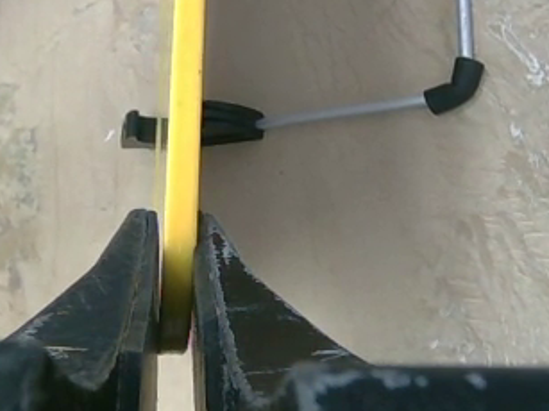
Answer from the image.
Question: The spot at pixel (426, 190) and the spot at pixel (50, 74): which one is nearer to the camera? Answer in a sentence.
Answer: Between the spot at pixel (50, 74) and the spot at pixel (426, 190), the nearer to the camera turns out to be the spot at pixel (426, 190).

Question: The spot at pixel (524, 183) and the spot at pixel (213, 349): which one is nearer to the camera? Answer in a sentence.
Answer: Between the spot at pixel (213, 349) and the spot at pixel (524, 183), the nearer to the camera turns out to be the spot at pixel (213, 349).

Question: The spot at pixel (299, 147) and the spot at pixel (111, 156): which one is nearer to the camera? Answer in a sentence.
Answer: Between the spot at pixel (111, 156) and the spot at pixel (299, 147), the nearer to the camera turns out to be the spot at pixel (299, 147).

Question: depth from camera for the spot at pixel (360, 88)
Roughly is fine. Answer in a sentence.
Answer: The camera sees the spot at pixel (360, 88) at a depth of 12 inches.

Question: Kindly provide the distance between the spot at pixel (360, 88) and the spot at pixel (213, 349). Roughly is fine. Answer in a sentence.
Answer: A straight line from the spot at pixel (360, 88) to the spot at pixel (213, 349) would be 9 inches long.

